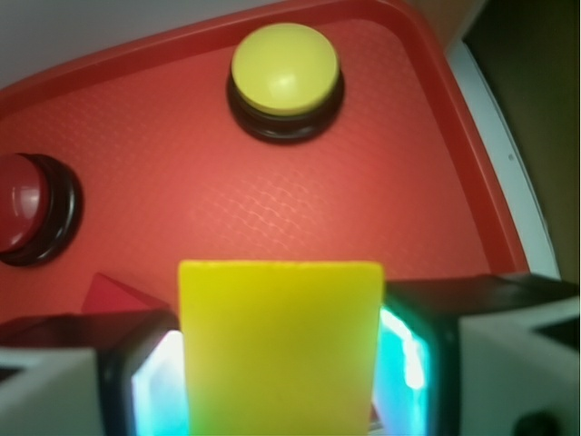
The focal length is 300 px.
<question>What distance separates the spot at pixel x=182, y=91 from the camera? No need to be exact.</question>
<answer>26cm</answer>
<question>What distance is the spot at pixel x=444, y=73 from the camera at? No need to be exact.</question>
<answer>23cm</answer>
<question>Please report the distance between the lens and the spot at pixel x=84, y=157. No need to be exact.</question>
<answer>25cm</answer>
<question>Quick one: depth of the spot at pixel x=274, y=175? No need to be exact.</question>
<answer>24cm</answer>
